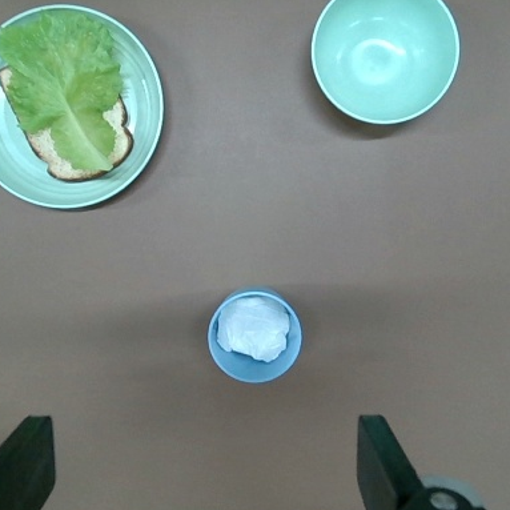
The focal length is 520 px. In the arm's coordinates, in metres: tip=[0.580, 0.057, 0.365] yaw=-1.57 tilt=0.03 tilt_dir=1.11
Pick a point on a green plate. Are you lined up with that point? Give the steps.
Green plate: at (5, 156)
Going straight down, the gripper lands at: (239, 264)
Offset right in the image ≈ -0.235 m
Offset up in the image ≈ 0.115 m
Image right, in the arm's axes = (cos(yaw), sin(yaw)) = (cos(-1.57), sin(-1.57)) = (0.001, -1.000)
Image up, in the arm's axes = (-sin(yaw), cos(yaw)) = (1.000, 0.001)
Move = offset right × image right + offset up × image up = -0.235 × (0.001, -1.000) + 0.115 × (1.000, 0.001) = (0.115, 0.235) m
Target = tip + move = (0.580, 0.057) + (0.115, 0.235) = (0.695, 0.292) m
Distance to move = √(0.115² + 0.235²) = 0.262 m
Lined up (within 0.02 m)? 0.262 ≥ 0.02, so no
